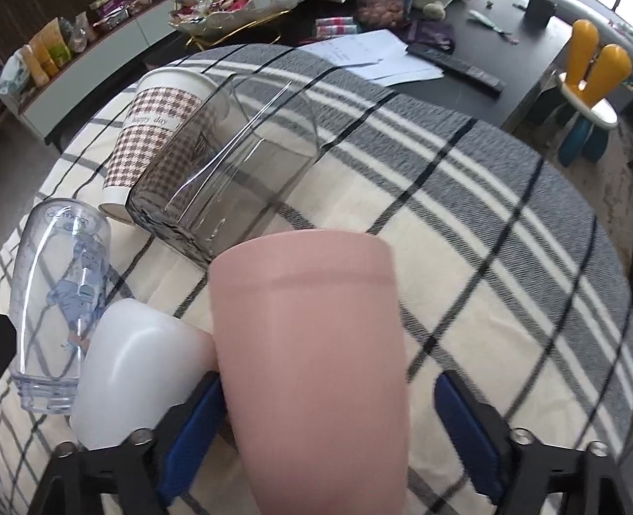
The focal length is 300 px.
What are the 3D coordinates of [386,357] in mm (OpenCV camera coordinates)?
(21, 30, 85)

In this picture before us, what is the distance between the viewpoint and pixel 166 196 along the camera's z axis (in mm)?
124

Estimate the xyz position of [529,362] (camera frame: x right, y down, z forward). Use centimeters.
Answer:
(11.6, 5.4, 12.7)

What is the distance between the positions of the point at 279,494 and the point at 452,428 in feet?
0.210

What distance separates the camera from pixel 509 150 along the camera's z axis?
0.592 ft

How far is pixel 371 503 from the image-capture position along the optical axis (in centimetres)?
6.8

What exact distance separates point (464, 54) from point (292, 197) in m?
0.460

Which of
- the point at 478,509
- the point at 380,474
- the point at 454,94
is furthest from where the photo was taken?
the point at 454,94

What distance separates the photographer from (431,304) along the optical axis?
146 millimetres

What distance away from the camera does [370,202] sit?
17.2 cm

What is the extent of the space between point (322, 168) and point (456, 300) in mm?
111

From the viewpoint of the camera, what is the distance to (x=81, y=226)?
0.449 ft

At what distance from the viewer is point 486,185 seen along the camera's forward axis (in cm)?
17.0

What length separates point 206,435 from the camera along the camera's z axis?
0.283 ft

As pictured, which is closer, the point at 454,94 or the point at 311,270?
the point at 311,270

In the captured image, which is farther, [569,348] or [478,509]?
[569,348]

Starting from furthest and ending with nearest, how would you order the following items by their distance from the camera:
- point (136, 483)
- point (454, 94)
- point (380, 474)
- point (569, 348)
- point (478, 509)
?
point (454, 94)
point (569, 348)
point (478, 509)
point (380, 474)
point (136, 483)

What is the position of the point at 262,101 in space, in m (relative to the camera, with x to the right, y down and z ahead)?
(-0.030, -0.088, 0.153)

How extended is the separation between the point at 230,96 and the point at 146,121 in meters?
0.052

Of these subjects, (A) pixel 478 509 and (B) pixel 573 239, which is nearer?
(A) pixel 478 509

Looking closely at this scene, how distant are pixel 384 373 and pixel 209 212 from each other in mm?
94

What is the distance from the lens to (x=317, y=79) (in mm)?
225

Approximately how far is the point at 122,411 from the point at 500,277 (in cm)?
19.1
